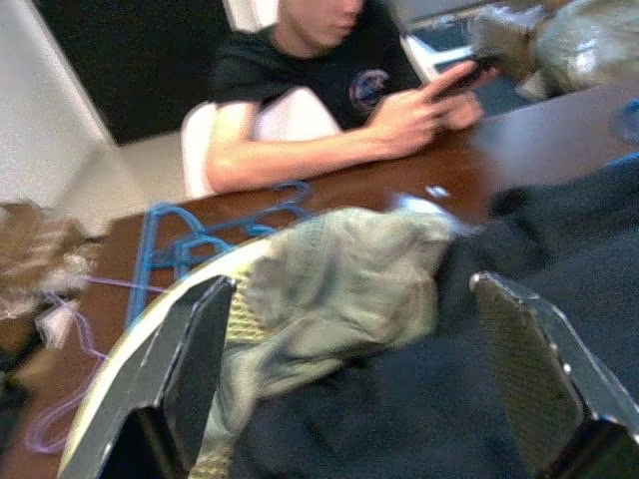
Question: Give me the range from the camera to the grey-green garment located at (339, 270). (in cm) Answer in a sentence.
Answer: Its depth is about 33.2 centimetres.

Question: The pale green basket located at (244, 321) is how far from the spot at (416, 284) (cm)? Tell me briefly.
Answer: ~15.1 centimetres

Question: What's the camera's distance to the pale green basket located at (244, 321) (cm)? Tell me briefly.
Answer: Approximately 34.7 centimetres.

Question: Depth-wise, which is further back, the spot at (304, 155) or the spot at (255, 72)? Answer in a sentence.
Answer: My answer is the spot at (255, 72).

Question: How far is the spot at (180, 345) from me, looking through this camera (cm)? Answer in a sentence.
Answer: That's 7.6 centimetres.

Question: For the log: distance between the spot at (180, 345) and the grey-green garment located at (339, 270) (cm)? Answer in a sentence.
Answer: That's roughly 25.9 centimetres.

